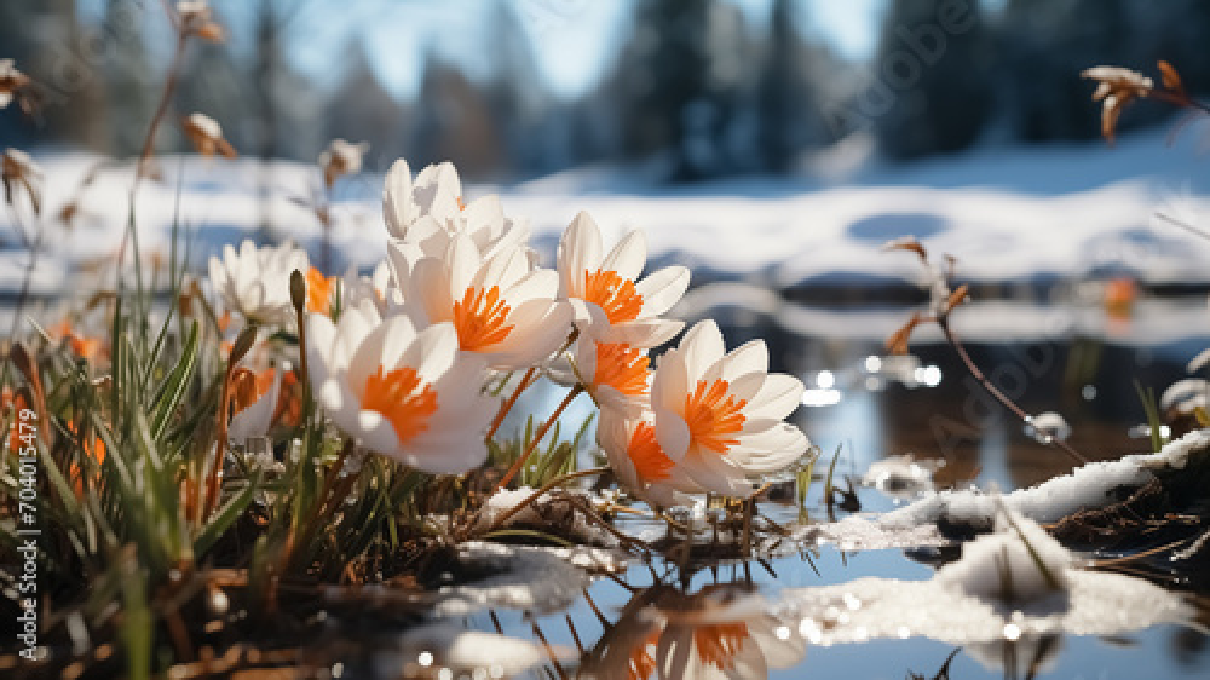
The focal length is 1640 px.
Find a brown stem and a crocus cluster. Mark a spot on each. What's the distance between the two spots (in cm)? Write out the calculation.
Brown stem: pixel (219, 448), depth ≈ 48.2 cm
Crocus cluster: pixel (531, 325), depth ≈ 48.2 cm
Offset across the image ≈ 9.9 cm
Depth offset = 48.2 - 48.2 = 0.0 cm
Distance = √(offset across the image² + depth offset²) = √(9.9² + 0.0²) = 9.9 cm
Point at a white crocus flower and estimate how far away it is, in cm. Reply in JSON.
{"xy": [400, 388], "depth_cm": 43.9}
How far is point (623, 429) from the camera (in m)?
0.506
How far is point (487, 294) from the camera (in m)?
0.481
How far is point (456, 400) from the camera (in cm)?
44.5
